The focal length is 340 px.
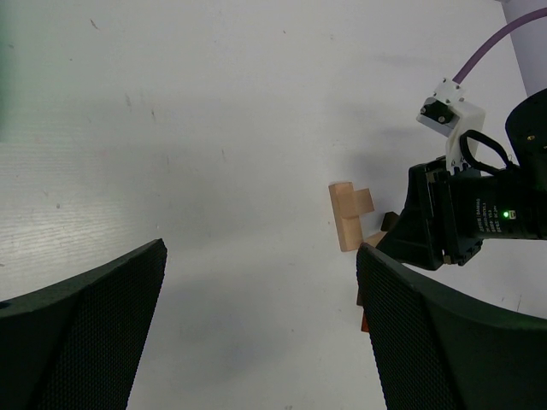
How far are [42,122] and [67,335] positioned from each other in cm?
31.1

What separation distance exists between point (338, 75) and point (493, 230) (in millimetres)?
315

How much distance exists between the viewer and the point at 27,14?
0.324 meters

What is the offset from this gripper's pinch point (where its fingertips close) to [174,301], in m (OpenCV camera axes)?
(-0.094, 0.080, 0.193)

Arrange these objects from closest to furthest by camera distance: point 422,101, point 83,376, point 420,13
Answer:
point 83,376
point 422,101
point 420,13

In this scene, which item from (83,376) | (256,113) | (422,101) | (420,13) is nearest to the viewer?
(83,376)

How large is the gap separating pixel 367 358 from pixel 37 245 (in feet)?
1.302

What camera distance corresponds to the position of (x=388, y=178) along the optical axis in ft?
1.649

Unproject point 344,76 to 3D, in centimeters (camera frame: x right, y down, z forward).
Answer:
(10.7, -19.5, 49.7)

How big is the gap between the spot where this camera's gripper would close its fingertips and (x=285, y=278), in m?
0.261

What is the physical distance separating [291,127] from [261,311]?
234mm

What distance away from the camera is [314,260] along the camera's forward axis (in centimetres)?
42.3

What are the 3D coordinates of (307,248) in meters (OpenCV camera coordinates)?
(0.044, 0.053, 0.421)

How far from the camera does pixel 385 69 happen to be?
539 mm

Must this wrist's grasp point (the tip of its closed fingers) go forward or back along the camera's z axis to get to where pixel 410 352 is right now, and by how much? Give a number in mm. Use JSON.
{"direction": "back", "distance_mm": 60}

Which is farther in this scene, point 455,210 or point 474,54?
point 474,54

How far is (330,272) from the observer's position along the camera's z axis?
43.0cm

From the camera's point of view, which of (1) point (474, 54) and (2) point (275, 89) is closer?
(2) point (275, 89)

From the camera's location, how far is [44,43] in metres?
0.326

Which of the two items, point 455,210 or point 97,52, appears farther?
point 97,52

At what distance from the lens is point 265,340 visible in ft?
1.240

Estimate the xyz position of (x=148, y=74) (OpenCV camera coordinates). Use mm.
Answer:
(-137, -147, 368)

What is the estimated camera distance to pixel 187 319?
344 millimetres

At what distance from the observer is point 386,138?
51.5 cm

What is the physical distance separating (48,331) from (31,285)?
276mm

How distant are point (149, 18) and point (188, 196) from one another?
0.688 feet

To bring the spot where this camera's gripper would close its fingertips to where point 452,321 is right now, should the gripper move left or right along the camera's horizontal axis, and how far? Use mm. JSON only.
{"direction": "right", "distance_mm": 43}
